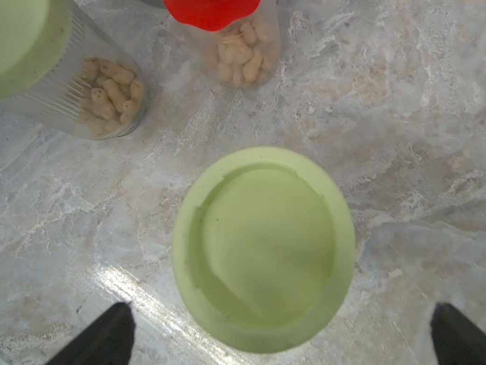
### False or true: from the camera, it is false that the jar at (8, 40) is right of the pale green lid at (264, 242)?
True

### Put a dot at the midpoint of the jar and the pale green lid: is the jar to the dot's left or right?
Left

